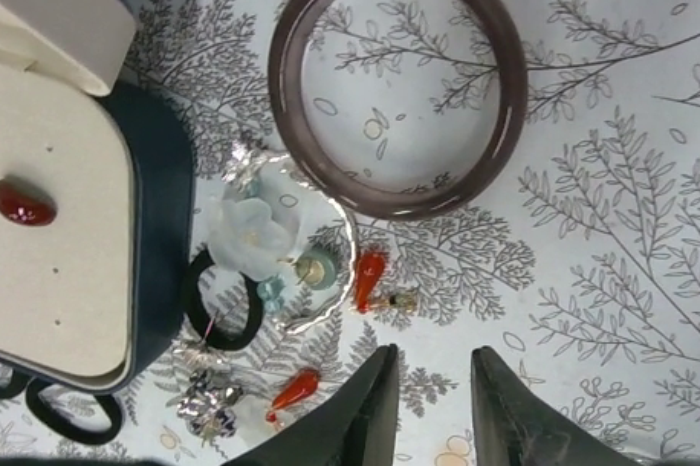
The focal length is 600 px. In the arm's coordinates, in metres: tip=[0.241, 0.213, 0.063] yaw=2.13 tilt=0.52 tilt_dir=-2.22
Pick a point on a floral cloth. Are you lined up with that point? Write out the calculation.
Floral cloth: pixel (679, 260)
Going straight down, the gripper lands at: (470, 274)
Error right in the image ≈ 0.065 m
Error up in the image ≈ 0.009 m
Image right, in the arm's axes = (cos(yaw), sin(yaw)) = (cos(2.13), sin(2.13)) = (-0.531, 0.848)
Image up, in the arm's axes = (-sin(yaw), cos(yaw)) = (-0.848, -0.531)
Move = error right × image right + error up × image up = 0.065 × (-0.531, 0.848) + 0.009 × (-0.848, -0.531) = (-0.042, 0.050) m
Goal = tip + move = (0.241, 0.213) + (-0.042, 0.050) = (0.199, 0.263) m
Distance to move = √((-0.042)² + 0.050²) = 0.065 m
Lined up (within 0.02 m)? 0.065 ≥ 0.02, so no
